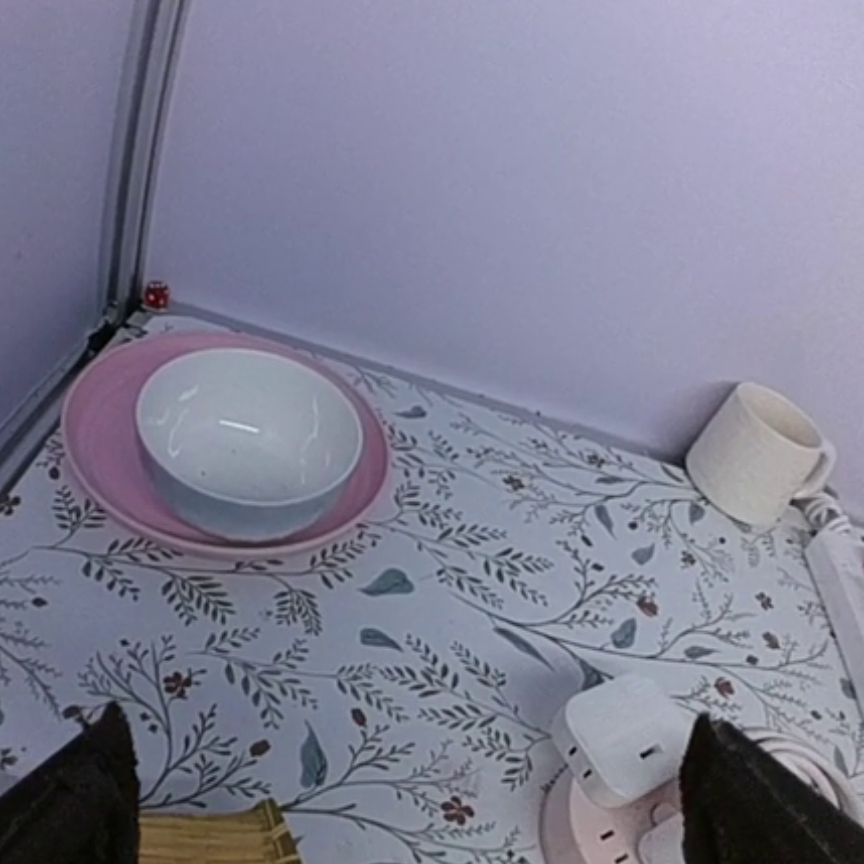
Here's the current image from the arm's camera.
1. Current distance from fingertips to the white cube socket (centimeters)? Answer in a sentence.
The separation between the fingertips and the white cube socket measures 22.8 cm.
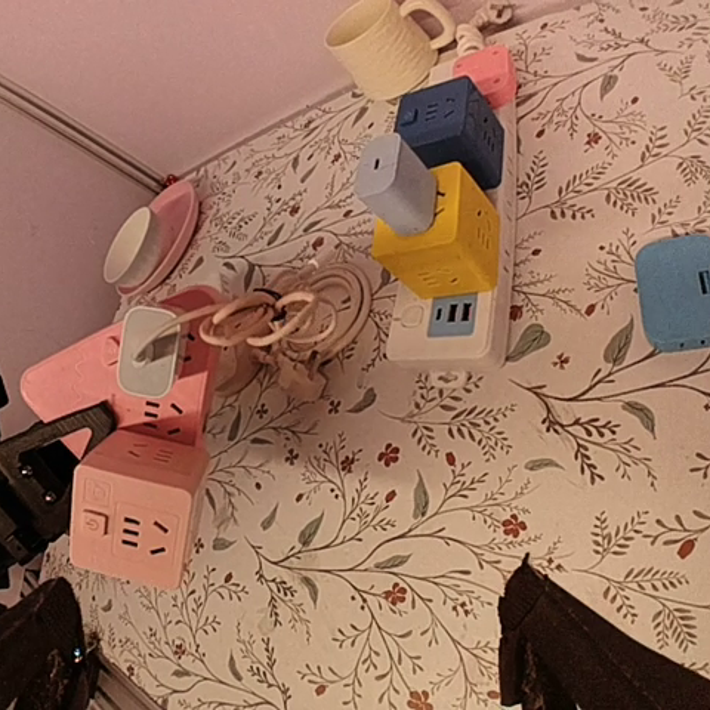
2. Current distance from fingertips to the plug at [685, 295] (centimeters)? Answer in a sentence.
The separation between the fingertips and the plug at [685, 295] measures 26.3 cm.
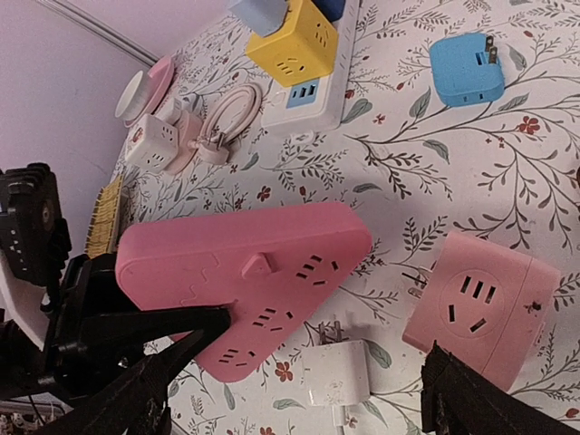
3. Current distance from fingertips to the plug at [335, 366] (centimeters)? Answer in a sentence.
The separation between the fingertips and the plug at [335, 366] measures 9.7 cm.
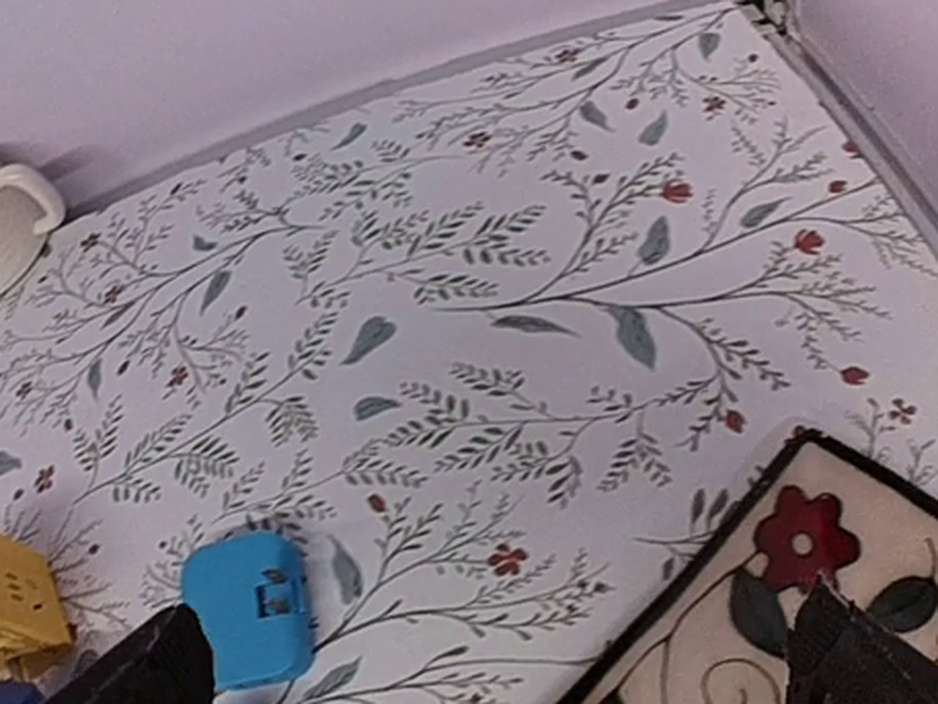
4. Current distance from fingertips to the blue cube at [245, 583] (centimeters)? Answer in a sentence.
The separation between the fingertips and the blue cube at [245, 583] measures 21.0 cm.
